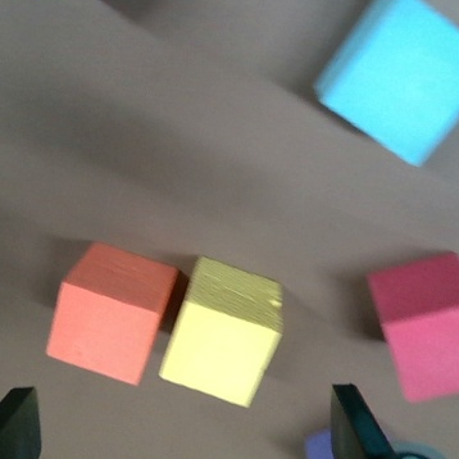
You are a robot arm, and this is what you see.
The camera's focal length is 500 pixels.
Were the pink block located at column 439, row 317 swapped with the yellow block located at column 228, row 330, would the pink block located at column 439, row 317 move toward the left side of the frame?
yes
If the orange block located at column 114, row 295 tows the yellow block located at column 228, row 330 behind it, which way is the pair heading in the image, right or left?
left
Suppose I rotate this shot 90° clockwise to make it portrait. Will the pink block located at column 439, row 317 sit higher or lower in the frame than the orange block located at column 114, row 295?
lower
